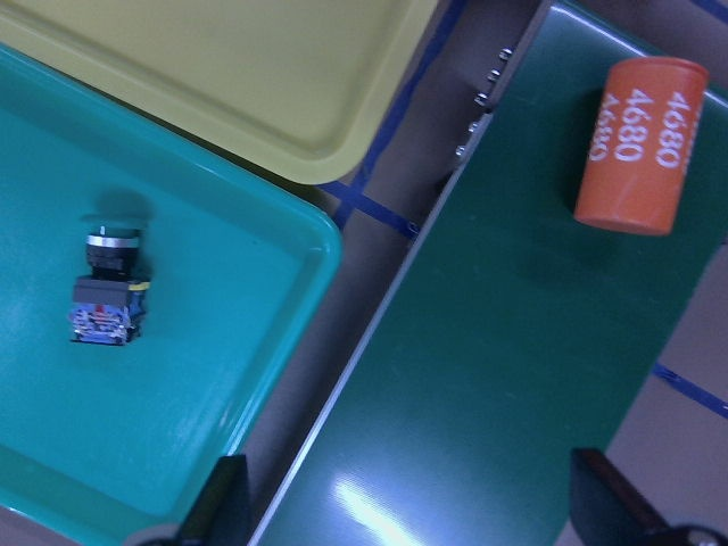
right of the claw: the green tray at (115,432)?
no
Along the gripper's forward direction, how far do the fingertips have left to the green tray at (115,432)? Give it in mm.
approx. 180 millimeters
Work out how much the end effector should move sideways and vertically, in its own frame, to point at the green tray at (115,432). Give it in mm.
177 millimeters left; 68 millimeters down
